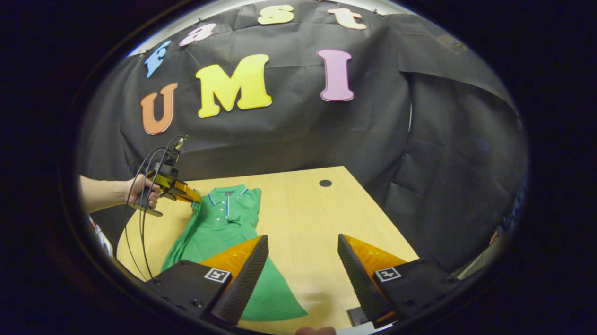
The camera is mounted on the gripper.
<question>Measure how much further back the spot at (276, 246) is relative to the spot at (389, 268).</question>
<answer>Around 283 millimetres deeper.</answer>
<question>Please tell me the depth of the spot at (274, 207) as seen from the camera.</question>
<answer>I'd estimate 498 millimetres.</answer>
<question>Checking: how far is the spot at (421, 128) from my camera right now?</question>
<answer>Its depth is about 543 millimetres.</answer>
<question>What's the distance to the spot at (412, 119) from the camera position?</question>
<answer>It's about 590 millimetres away.</answer>
<question>Tell me if the spot at (351, 197) is nearer to the camera than 700 millimetres. Write 1 for yes and 0 for no.</question>
<answer>1</answer>
